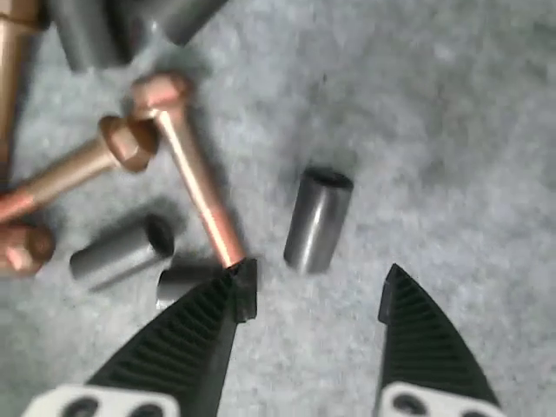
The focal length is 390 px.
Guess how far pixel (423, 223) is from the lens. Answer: 0.150 meters
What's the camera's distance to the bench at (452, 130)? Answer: 0.134 meters
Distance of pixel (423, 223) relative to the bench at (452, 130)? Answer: 0.036 meters
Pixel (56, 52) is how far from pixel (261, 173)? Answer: 0.075 meters
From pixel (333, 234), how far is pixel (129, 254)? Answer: 0.072 meters
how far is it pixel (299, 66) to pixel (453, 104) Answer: 0.052 meters
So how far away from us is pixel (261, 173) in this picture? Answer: 0.141 meters
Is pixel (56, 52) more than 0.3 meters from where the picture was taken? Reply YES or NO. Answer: NO
